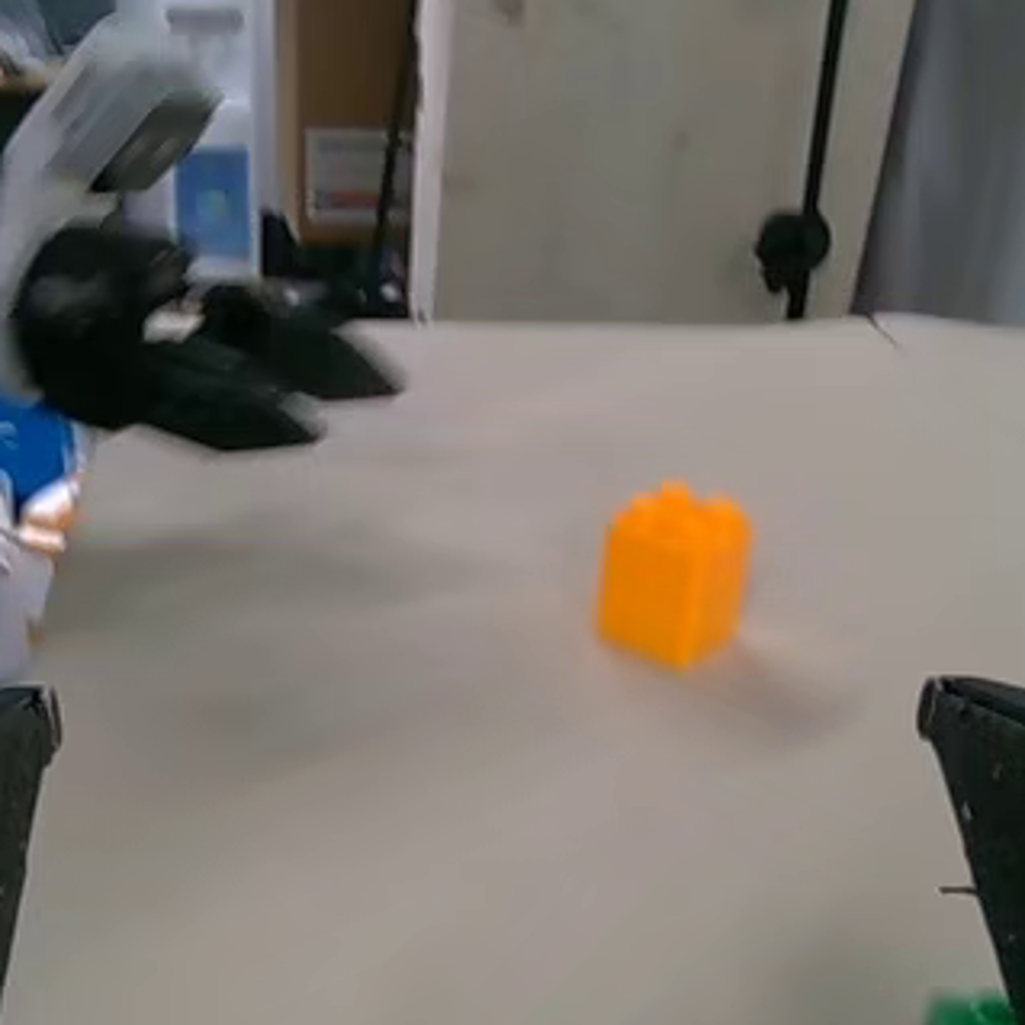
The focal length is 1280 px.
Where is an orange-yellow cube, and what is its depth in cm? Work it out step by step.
Pixel: (673, 576)
Opposite edges: (657, 660), (690, 493)
Span in the image = √((690 − 657)² + (660 − 493)²) = 170 px
True span ≈ 4.8 cm
Depth = focal length × true span / span in the image = 1280 × 4.8 / 170 = 36.1 cm
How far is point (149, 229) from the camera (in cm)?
38.1
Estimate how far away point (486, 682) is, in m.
0.348
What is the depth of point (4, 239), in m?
0.375
